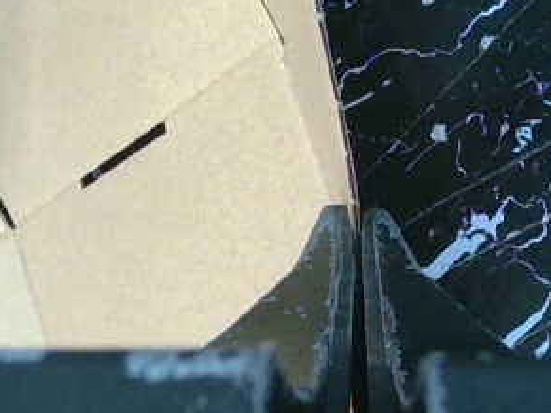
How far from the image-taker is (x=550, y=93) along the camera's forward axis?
245 mm

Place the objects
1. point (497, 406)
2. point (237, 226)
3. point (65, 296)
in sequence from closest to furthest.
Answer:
point (497, 406)
point (237, 226)
point (65, 296)

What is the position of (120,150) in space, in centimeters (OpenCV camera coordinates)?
(-5.7, -2.1, 28.4)

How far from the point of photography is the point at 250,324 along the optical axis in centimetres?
9.1

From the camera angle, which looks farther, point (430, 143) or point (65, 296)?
point (65, 296)

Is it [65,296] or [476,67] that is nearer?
[476,67]

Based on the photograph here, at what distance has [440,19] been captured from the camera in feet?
0.842

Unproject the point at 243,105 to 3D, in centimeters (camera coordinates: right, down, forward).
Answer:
(-1.1, -3.5, 25.6)

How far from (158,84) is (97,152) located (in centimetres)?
4.0

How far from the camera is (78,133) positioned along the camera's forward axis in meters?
0.293

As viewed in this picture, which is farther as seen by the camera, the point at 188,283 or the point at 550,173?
the point at 188,283

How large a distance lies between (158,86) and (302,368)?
20.7cm

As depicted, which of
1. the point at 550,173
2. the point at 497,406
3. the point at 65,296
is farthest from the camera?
the point at 65,296

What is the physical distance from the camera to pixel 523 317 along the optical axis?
0.255 metres

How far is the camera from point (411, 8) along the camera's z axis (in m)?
0.260

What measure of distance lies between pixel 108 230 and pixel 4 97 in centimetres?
7.1

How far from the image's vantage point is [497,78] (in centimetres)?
25.1

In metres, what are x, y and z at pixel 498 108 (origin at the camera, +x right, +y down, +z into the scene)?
(0.078, -0.034, 0.252)

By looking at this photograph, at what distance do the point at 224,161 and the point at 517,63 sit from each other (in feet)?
0.356

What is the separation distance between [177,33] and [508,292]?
147mm

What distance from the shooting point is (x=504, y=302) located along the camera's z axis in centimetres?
25.7

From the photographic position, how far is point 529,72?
0.247m

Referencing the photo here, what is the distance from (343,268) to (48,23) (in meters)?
0.214
